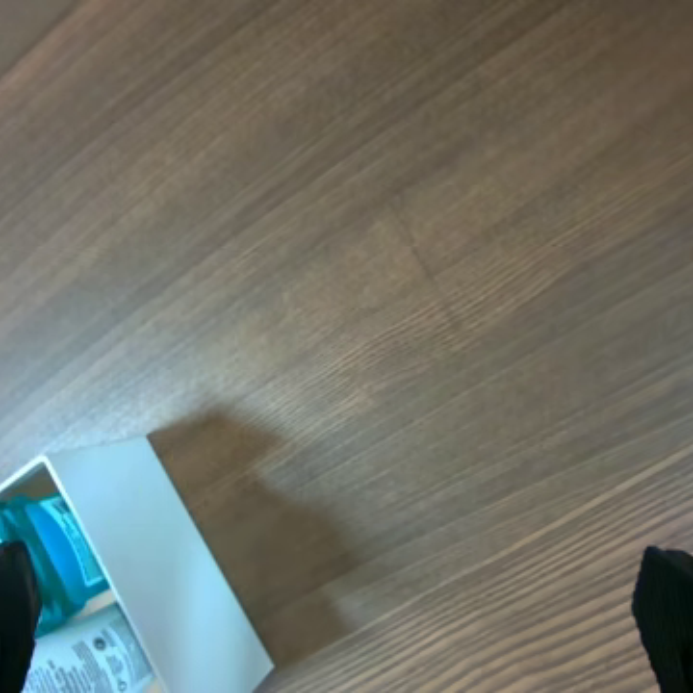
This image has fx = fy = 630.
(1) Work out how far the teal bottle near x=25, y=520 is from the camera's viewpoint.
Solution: Around 13.7 inches
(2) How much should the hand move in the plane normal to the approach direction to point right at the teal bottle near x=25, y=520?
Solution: 7.2 inches to the left / 6.4 inches down
